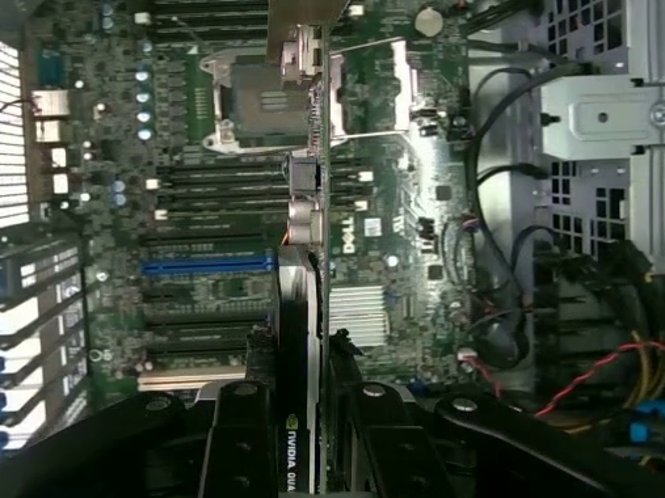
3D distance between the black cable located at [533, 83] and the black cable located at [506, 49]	8.4 centimetres.
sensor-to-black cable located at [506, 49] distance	38.5 centimetres.
